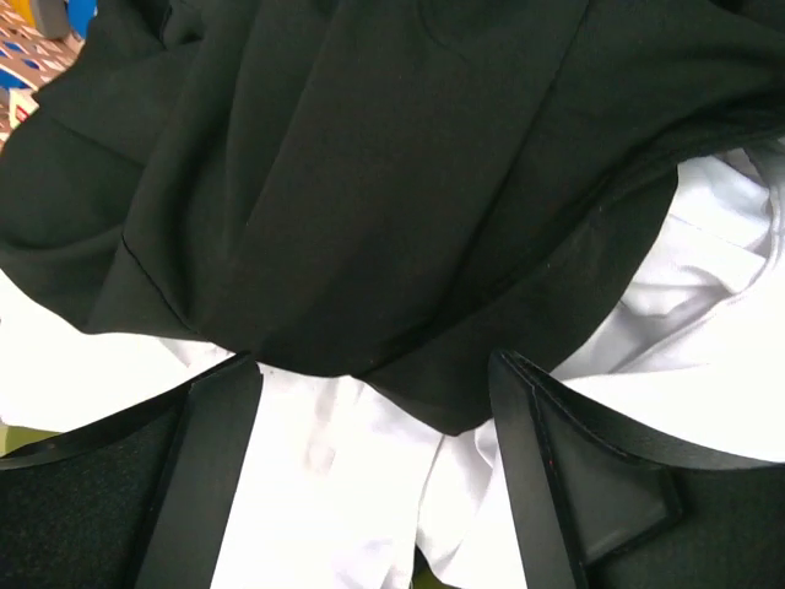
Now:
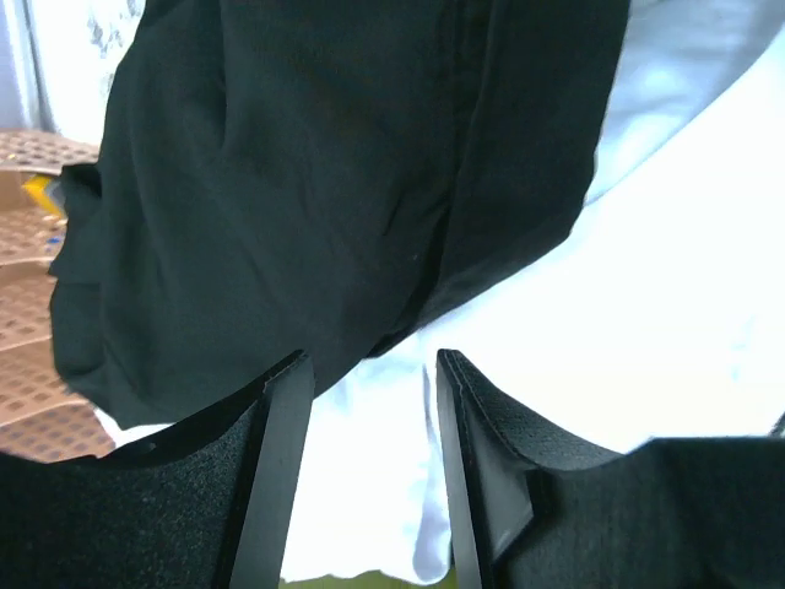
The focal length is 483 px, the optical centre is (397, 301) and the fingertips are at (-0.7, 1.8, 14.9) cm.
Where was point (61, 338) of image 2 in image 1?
[10, 186]
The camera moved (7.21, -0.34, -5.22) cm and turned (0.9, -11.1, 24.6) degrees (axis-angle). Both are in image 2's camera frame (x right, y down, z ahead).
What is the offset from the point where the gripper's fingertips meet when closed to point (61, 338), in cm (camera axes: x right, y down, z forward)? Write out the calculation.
Same point in image 1: (10, 186)
Lens distortion: small
With the camera's turn undone = (10, 186) rotated by (-0.9, 11.1, -24.6) degrees = (134, 339)
Disparity in x = 134 - 61 = 73 px
Pixels from centre = 134 - 397 = -263 px
Depth = (focal length × move right - pixels from centre × move ahead) / disparity = (483 × 7.21 - (-263) × (-5.22)) / 73 = (3482.43 - 1372.86) / 73 = 2109.57 / 73 = 28.9 cm
Right of the camera ≈ -20.4 cm
Down from the camera ≈ 2.2 cm
Offset = (right, down, depth) - fingertips = (-20.4, 2.2, 28.9) - (-0.7, 1.8, 14.9) = (-19.7, 0.4, 14.0) cm
If I closed now, would that point be between the fingertips? no
